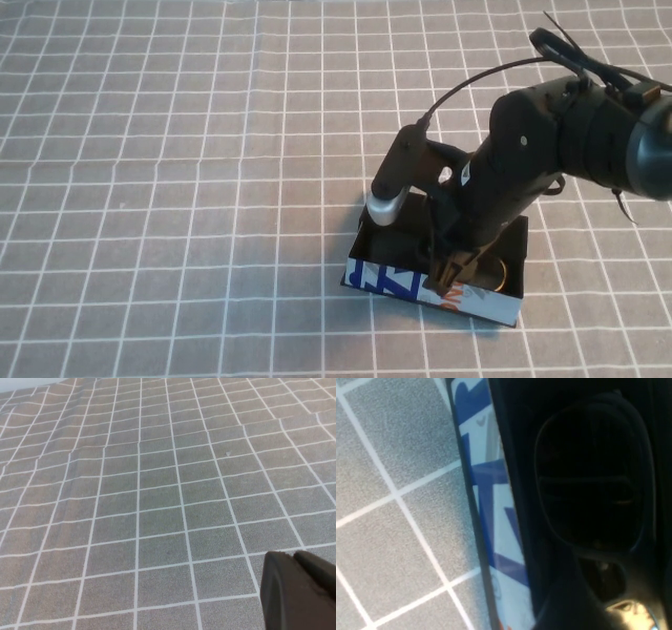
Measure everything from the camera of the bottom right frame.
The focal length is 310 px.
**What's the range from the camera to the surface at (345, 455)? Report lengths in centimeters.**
Roughly 13.8 centimeters from the viewpoint.

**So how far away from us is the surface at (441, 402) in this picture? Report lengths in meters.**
0.141 meters, roughly.

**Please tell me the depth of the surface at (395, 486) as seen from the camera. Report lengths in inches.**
Around 5.6 inches.

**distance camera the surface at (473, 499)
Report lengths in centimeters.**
The camera is 14.6 centimeters from the surface at (473, 499).

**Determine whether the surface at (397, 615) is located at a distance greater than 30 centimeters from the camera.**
No

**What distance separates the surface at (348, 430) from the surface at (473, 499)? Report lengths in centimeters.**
approx 6.2 centimeters

